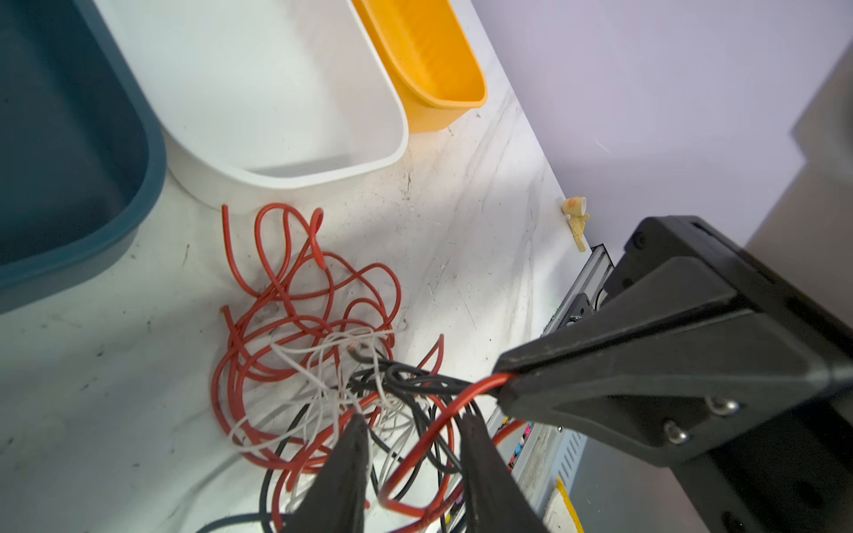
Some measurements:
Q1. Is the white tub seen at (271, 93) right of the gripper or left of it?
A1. left

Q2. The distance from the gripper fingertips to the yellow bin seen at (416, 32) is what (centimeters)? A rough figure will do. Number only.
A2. 45

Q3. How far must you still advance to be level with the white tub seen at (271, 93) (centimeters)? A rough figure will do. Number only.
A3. 21

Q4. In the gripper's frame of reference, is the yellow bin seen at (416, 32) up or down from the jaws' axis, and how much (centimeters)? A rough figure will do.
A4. 16 up

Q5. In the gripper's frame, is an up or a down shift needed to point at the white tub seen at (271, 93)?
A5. up

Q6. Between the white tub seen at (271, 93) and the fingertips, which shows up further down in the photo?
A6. the fingertips

